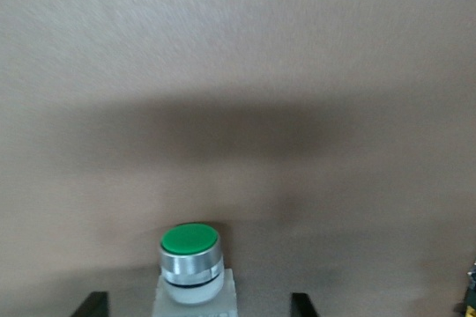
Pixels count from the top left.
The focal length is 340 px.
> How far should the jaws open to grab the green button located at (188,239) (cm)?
2.4 cm.
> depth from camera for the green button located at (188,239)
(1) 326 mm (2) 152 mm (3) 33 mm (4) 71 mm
2
